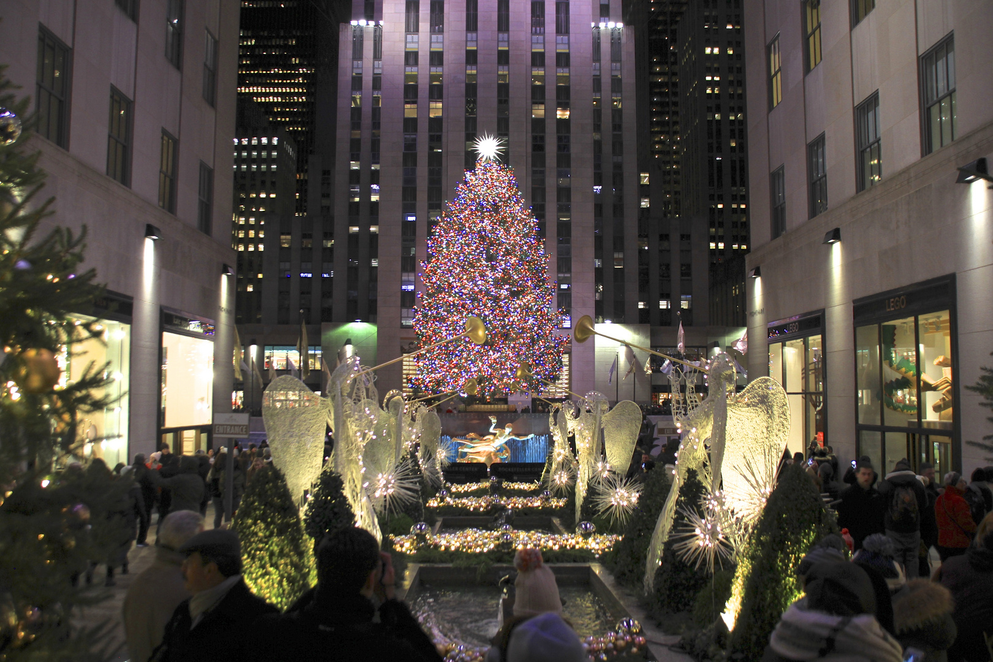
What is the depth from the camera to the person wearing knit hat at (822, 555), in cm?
335.4
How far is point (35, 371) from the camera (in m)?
2.69
